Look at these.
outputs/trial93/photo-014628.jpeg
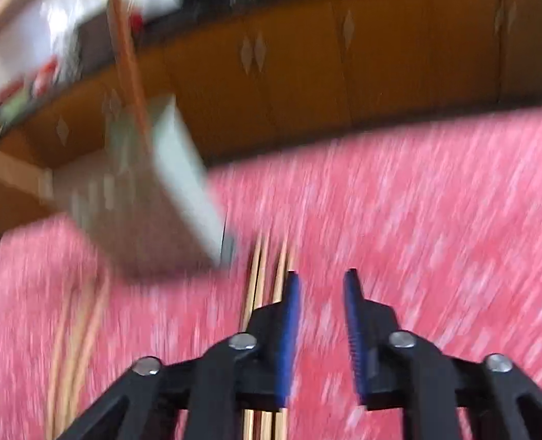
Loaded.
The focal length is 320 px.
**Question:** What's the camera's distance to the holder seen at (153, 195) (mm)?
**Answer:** 217 mm

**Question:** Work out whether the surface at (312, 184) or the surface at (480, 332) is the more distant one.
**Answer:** the surface at (312, 184)

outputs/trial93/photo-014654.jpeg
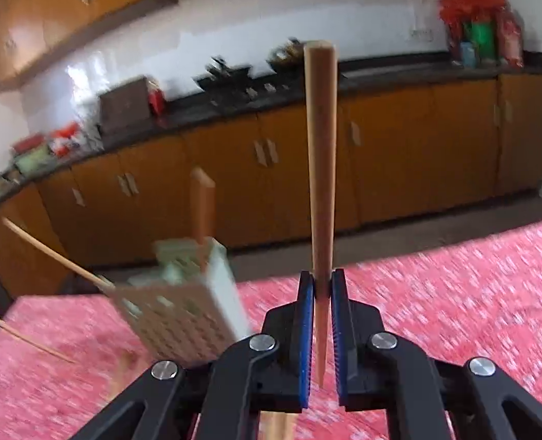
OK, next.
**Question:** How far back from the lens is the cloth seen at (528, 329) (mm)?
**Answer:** 255 mm

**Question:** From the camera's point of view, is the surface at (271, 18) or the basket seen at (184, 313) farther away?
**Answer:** the surface at (271, 18)

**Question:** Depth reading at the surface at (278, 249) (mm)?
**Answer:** 1686 mm

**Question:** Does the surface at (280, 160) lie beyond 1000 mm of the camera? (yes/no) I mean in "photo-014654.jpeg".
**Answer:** yes

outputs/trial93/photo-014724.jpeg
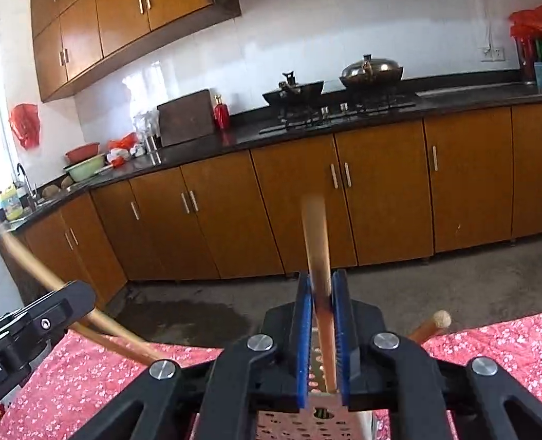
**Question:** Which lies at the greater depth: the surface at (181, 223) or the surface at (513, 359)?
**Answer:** the surface at (181, 223)

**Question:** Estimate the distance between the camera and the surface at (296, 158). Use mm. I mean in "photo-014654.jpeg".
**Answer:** 1429 mm

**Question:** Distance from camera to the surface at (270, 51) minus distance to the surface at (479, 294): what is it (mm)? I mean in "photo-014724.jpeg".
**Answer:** 578 mm

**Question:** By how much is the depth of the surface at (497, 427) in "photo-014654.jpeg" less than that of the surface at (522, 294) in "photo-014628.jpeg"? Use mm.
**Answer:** 139 mm

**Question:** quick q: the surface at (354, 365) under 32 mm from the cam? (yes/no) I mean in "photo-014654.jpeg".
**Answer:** no

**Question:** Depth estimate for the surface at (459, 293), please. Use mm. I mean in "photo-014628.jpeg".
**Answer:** 205 mm

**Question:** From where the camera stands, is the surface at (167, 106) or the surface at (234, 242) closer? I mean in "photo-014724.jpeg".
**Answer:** the surface at (234, 242)

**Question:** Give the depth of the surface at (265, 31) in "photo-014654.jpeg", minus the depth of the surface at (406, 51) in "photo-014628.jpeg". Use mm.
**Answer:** 498 mm

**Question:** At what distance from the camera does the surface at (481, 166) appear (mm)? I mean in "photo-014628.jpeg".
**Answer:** 288 mm

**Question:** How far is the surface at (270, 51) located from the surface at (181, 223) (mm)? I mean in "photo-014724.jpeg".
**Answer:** 1107 mm

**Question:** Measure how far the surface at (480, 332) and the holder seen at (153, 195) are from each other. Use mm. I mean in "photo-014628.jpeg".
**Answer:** 251 mm

